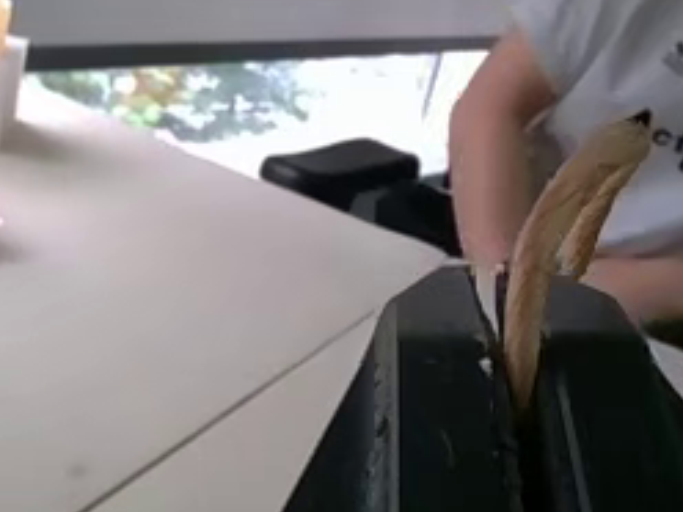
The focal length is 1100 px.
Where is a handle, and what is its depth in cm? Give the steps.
Position in the image: (563, 216)
Edges: (504, 360), (617, 121)
Span in the image = √((617 - 504)² + (360 - 121)²) = 264 px
Physical span ≈ 2.0 cm
Depth = focal length × physical span / span in the image = 1100 × 2.0 / 264 = 8.3 cm
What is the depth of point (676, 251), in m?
0.916
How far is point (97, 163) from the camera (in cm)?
73.4
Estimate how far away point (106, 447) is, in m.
0.423
